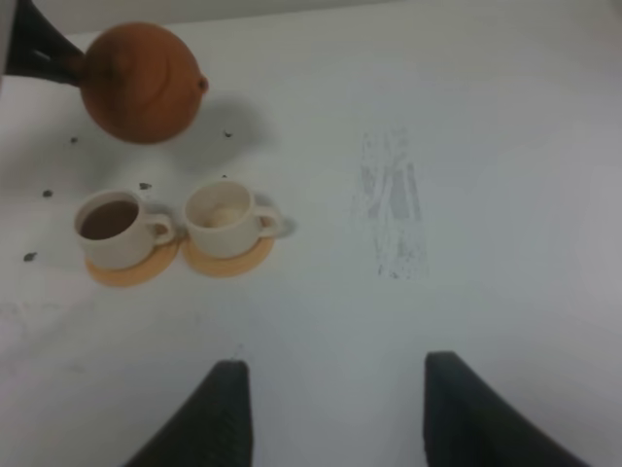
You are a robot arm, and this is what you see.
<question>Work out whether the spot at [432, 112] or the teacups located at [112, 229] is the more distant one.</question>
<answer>spot at [432, 112]</answer>
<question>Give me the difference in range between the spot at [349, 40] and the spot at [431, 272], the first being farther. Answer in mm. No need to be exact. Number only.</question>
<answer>170</answer>
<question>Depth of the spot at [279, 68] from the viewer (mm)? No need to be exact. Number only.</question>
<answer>451</answer>
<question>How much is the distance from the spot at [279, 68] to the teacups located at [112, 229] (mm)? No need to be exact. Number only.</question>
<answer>198</answer>
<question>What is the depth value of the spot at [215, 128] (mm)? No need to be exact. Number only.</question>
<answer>406</answer>
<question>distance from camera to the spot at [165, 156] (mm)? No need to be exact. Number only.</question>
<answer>392</answer>
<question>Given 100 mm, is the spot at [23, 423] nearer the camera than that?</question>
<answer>No</answer>
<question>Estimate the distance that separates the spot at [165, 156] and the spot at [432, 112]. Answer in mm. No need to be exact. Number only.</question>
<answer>181</answer>
